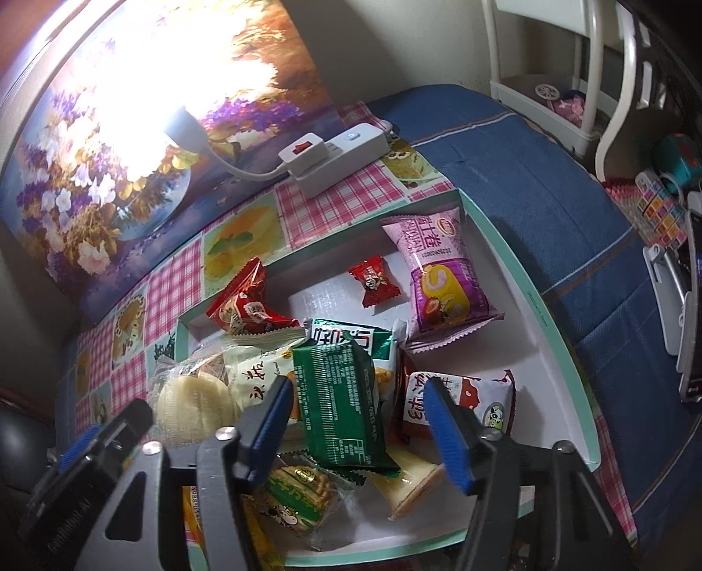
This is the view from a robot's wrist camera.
Tell me the distance from the viewpoint to the box seen at (563,353). Give it in m. 0.130
depth of the green packet seen at (340,404)
Give it in m. 0.132
What's the distance from my viewpoint to the spot at (282,321) (m)? 0.187
Range to the spot at (185,328) (m)? 0.237
